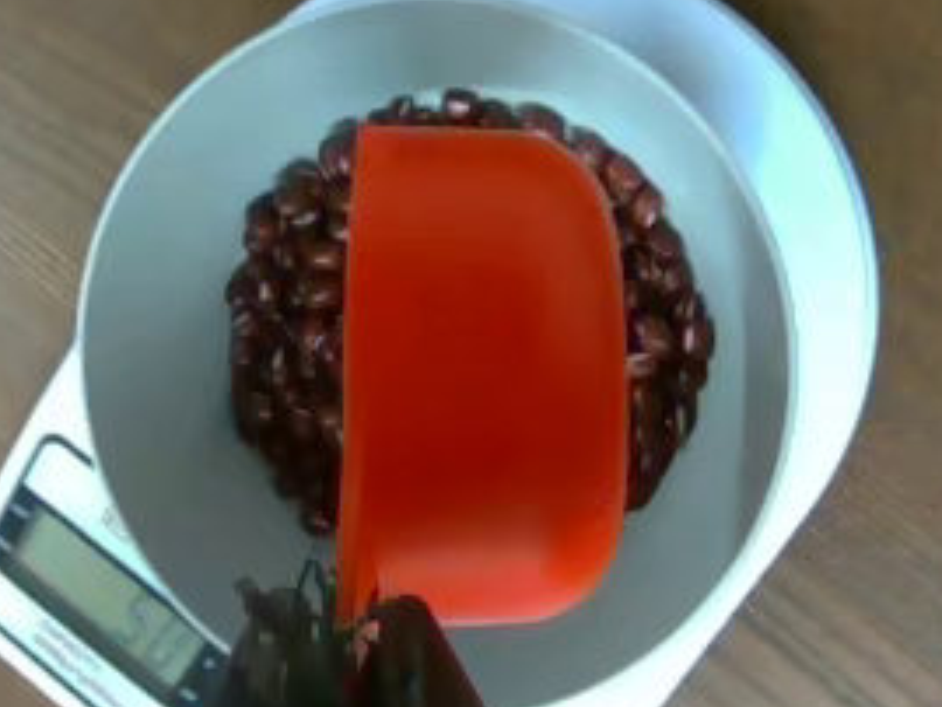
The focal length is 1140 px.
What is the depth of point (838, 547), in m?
0.25
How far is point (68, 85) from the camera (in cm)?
29.5
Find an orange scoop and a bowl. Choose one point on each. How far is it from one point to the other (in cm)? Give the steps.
Orange scoop: at (485, 344), depth ≈ 11.8 cm
Bowl: at (421, 43), depth ≈ 20.0 cm
Offset across the image ≈ 4.5 cm
Depth offset = 20.0 - 11.8 = 8.2 cm
Total distance = √(offset across the image² + depth offset²) = √(4.5² + 8.2²) = 9.4 cm
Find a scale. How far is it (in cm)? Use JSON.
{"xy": [57, 589], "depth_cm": 27.7}
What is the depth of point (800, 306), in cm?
21.4
